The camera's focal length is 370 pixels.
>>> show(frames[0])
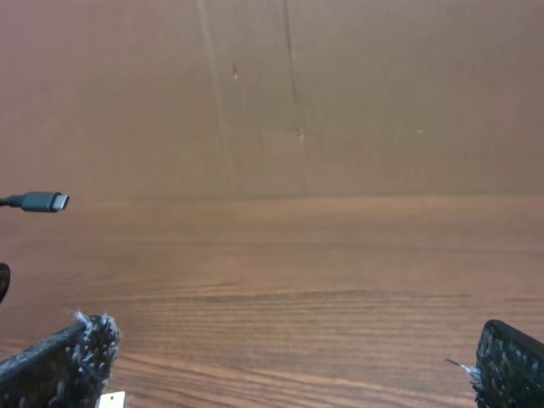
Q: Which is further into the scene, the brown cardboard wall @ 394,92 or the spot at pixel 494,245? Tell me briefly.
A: I'd go with the brown cardboard wall @ 394,92.
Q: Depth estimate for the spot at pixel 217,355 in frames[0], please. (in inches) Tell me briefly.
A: About 13.9 in from the camera.
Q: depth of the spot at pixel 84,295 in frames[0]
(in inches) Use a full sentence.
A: The camera is 19.1 in from the spot at pixel 84,295 in frames[0].
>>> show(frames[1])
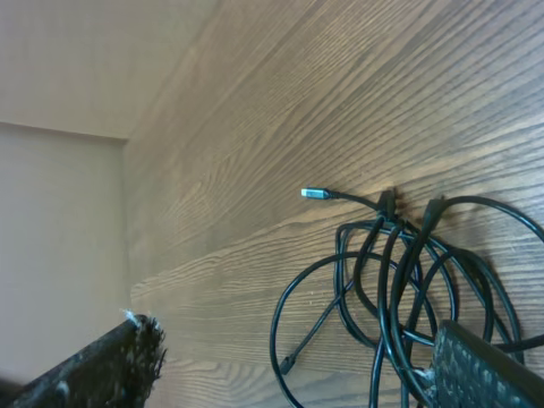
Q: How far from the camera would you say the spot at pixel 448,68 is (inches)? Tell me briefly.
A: Approximately 10.4 in.
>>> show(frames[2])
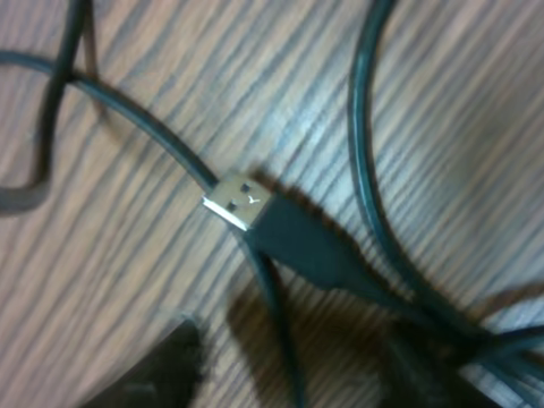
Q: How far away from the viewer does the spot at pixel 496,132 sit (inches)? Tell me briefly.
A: Estimated at 3.2 in.
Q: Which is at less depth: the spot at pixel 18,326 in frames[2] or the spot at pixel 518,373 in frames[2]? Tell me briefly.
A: Pretty sure it's the spot at pixel 518,373 in frames[2].
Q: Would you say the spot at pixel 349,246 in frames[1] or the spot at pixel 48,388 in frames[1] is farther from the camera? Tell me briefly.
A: The spot at pixel 349,246 in frames[1] is farther.
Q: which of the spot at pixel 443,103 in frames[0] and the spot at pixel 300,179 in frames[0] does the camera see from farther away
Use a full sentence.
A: The farther one is the spot at pixel 300,179 in frames[0].
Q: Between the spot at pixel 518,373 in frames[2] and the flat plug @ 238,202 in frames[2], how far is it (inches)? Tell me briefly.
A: Looks like 3.3 in.
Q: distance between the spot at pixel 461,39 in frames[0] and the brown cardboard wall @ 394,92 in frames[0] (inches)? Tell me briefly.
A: Around 4.4 in, point to point.
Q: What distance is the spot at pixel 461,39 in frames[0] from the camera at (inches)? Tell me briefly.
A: Looks like 19.3 in.
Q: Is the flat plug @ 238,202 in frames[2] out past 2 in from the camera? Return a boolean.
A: True
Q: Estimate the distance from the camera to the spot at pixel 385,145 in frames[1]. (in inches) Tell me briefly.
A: 12.2 in.
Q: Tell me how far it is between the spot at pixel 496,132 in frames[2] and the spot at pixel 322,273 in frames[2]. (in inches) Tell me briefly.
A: Roughly 2.1 in in a straight line.
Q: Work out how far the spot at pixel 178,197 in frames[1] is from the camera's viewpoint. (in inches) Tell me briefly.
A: Depth: 27.4 in.
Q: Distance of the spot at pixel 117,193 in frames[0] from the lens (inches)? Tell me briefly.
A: Looks like 31.4 in.
